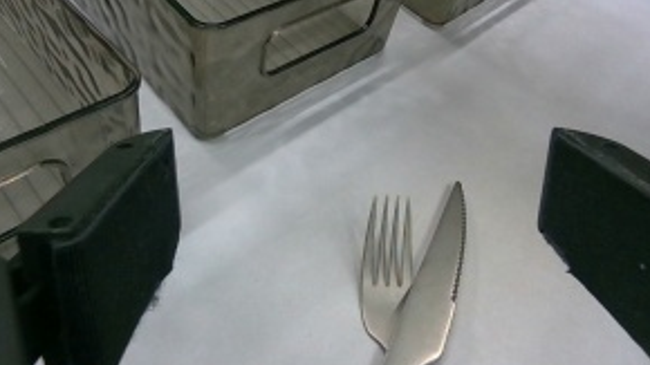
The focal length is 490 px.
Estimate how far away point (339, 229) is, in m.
0.234
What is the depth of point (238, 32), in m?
0.210
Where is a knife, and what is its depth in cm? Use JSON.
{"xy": [422, 323], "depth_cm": 20.5}
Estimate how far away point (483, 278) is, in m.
0.231
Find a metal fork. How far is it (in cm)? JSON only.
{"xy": [386, 272], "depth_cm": 22.4}
